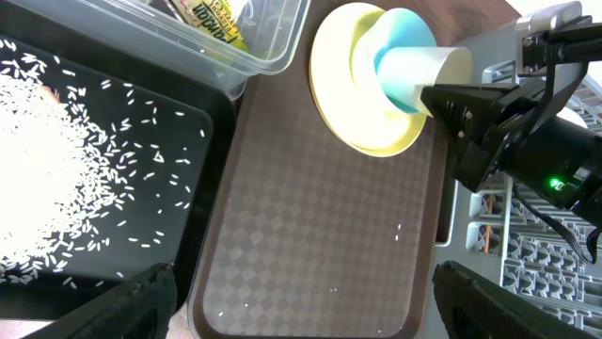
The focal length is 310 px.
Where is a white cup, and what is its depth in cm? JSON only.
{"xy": [415, 67], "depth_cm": 30.5}
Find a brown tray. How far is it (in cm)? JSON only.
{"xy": [312, 271], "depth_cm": 33.2}
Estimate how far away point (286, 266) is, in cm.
31.7
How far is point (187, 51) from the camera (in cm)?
21.5
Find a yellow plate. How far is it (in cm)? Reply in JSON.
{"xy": [372, 126], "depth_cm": 37.9}
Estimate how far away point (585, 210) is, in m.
0.208
